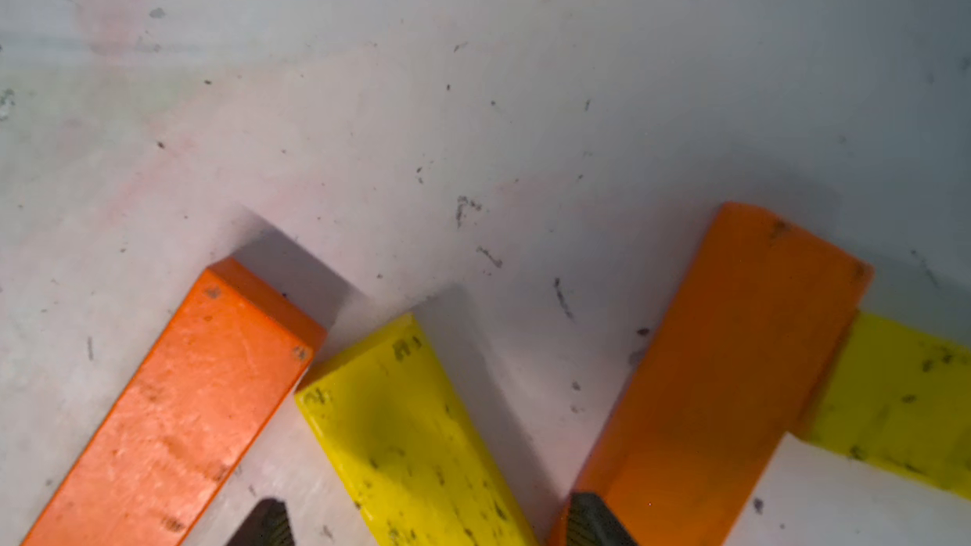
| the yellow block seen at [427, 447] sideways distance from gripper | right 0.2 cm |
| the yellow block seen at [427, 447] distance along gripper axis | 2.1 cm |
